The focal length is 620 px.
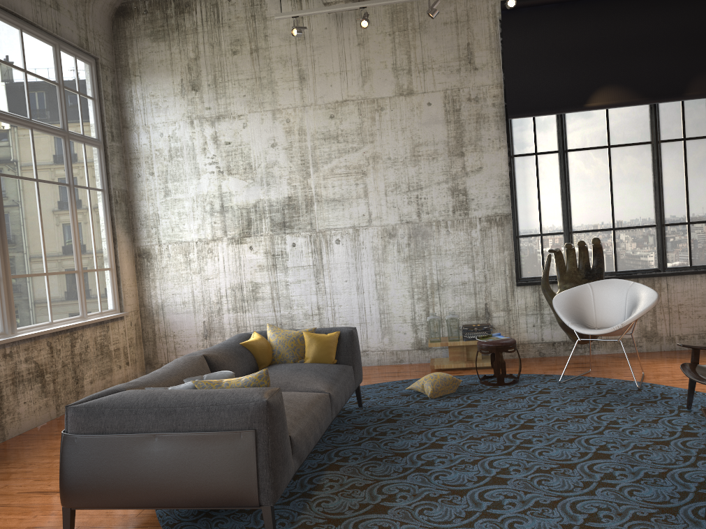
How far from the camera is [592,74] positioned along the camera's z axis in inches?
304

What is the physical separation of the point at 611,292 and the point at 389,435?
10.3ft

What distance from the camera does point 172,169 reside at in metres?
8.57

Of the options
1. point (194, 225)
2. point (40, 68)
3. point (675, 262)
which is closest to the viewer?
point (40, 68)

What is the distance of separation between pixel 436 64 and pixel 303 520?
6.15 meters

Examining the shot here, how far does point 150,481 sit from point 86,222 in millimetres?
5225

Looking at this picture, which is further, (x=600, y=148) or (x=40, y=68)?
(x=600, y=148)

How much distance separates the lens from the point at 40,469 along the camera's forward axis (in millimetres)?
4959

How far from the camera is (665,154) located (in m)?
7.74

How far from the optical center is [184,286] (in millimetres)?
8596

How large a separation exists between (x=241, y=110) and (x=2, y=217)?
11.1 ft

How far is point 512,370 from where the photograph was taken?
7.26m

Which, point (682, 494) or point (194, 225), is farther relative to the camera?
point (194, 225)

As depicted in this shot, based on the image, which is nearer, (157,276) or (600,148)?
(600,148)

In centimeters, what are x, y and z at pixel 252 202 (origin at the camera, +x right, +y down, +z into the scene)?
(-136, -84, 842)

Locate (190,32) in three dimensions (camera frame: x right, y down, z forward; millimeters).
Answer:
(-2189, -3134, 8457)

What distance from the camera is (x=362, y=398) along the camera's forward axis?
6.46m

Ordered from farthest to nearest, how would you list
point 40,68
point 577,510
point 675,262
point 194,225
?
point 194,225 > point 675,262 > point 40,68 > point 577,510

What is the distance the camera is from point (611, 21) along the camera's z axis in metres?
7.64

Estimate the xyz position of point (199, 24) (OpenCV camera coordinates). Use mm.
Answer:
(-2069, -3228, 8436)

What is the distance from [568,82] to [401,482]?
5.74 metres

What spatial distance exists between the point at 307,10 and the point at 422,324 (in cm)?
408

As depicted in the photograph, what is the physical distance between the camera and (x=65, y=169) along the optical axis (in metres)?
7.39
